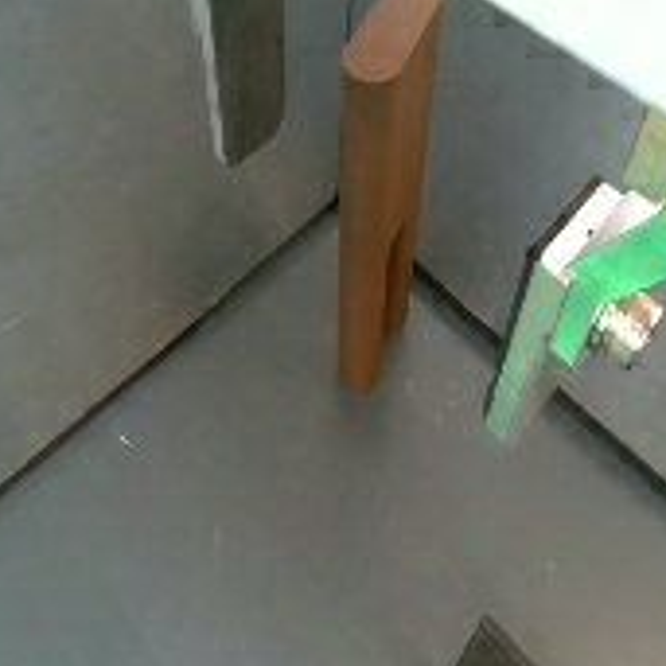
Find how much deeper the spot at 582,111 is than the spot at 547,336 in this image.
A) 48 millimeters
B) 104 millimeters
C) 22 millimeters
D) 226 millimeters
D)

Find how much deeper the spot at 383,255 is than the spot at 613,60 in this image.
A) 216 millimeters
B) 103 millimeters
A)

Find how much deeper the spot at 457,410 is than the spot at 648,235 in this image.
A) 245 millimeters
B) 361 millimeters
A)

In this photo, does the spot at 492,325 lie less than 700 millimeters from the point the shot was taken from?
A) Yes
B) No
A)

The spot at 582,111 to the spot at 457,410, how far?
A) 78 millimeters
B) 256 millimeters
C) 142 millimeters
C)

